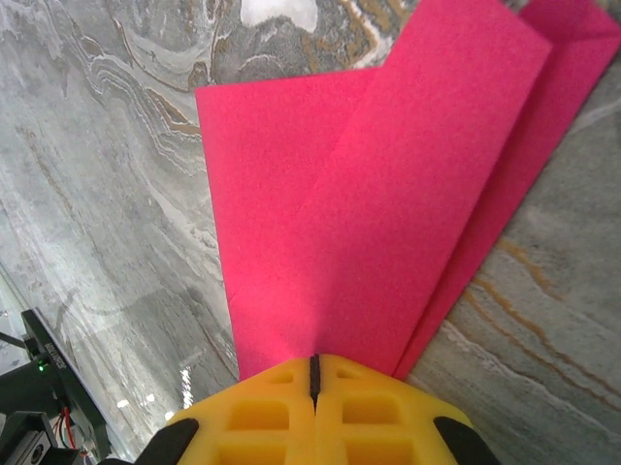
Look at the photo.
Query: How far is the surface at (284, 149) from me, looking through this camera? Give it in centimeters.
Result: 8.1 cm.
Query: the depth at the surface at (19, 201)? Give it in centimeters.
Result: 29.5 cm.
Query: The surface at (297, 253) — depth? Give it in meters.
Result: 0.087 m.
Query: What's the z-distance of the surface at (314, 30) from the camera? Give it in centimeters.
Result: 6.8 cm.
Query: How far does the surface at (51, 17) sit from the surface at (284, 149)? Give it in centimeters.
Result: 13.5 cm.
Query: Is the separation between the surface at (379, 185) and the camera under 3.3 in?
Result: Yep.
